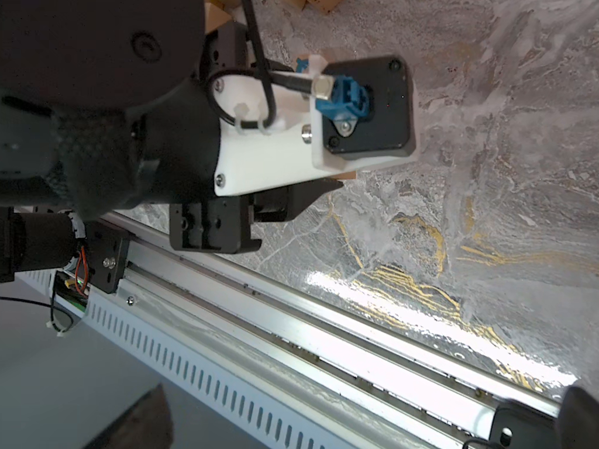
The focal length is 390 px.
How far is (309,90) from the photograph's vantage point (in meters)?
0.141

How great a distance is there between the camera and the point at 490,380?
10.39 inches

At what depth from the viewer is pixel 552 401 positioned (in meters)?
0.242

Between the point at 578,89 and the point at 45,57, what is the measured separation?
27.7cm

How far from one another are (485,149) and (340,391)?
213 millimetres

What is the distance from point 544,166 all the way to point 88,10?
10.17 inches

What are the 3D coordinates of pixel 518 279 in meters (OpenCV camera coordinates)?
(0.149, 0.035, 0.251)

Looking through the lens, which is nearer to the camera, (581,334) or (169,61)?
(169,61)

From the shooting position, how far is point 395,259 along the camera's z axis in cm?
30.2

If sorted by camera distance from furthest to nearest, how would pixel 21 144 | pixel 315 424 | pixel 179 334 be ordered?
pixel 179 334
pixel 315 424
pixel 21 144

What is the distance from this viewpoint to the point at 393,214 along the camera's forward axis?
0.994 feet

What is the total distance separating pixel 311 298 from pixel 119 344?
267mm

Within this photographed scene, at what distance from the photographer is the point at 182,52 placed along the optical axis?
9.4 cm

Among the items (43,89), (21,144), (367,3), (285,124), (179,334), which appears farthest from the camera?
(179,334)

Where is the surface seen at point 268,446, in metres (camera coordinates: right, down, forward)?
(-0.024, 0.182, 0.375)

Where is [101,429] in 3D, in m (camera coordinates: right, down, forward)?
(-0.221, 0.216, 0.515)

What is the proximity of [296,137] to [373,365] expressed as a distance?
0.217 metres

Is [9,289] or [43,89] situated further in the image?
[9,289]

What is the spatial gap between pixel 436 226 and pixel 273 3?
0.252 meters

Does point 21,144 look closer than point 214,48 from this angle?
Yes

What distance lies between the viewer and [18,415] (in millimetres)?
622

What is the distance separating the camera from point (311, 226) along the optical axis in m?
0.347

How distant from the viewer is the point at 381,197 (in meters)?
0.308
